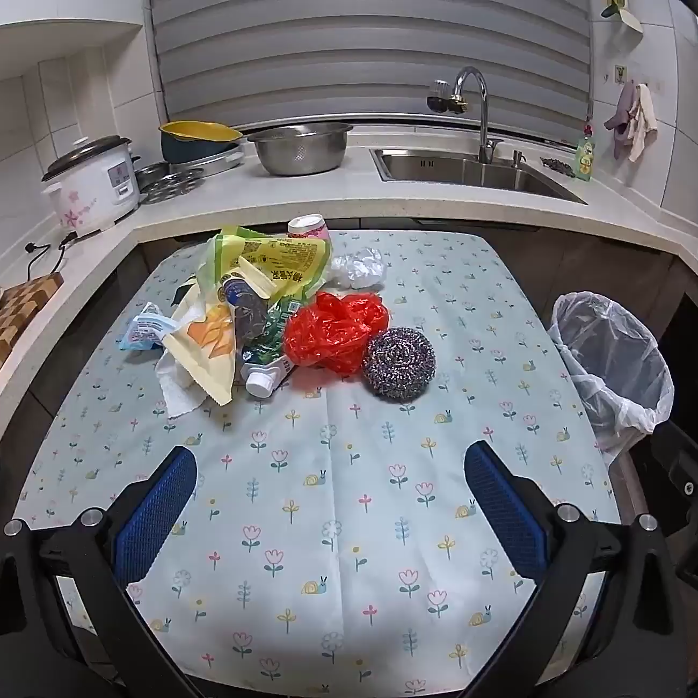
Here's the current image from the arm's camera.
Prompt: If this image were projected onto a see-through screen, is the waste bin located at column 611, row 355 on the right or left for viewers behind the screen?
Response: Left.

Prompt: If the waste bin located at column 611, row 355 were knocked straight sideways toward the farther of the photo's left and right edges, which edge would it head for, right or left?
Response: Left.

